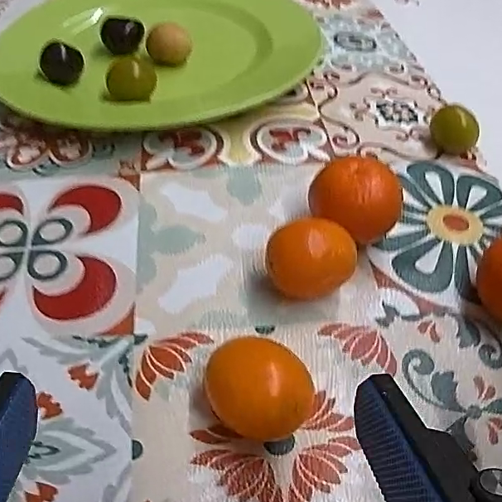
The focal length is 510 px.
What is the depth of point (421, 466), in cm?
7.9
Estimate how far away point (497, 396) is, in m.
0.165
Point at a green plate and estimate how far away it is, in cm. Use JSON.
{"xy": [253, 41], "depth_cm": 32.3}
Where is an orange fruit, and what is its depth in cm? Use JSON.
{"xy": [258, 388], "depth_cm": 14.8}
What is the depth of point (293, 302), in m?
0.197
